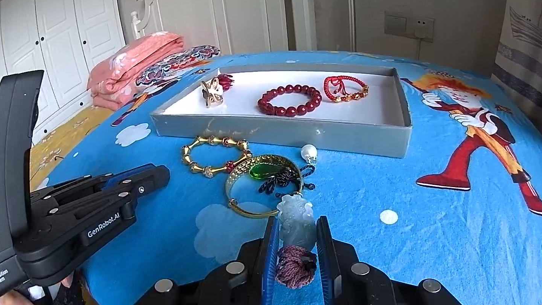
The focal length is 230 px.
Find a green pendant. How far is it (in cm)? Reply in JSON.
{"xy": [262, 171], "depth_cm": 18.8}
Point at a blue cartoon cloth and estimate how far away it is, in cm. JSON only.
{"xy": [476, 223], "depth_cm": 13.0}
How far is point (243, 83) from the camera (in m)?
0.35
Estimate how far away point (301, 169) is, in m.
0.19
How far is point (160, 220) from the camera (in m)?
0.16
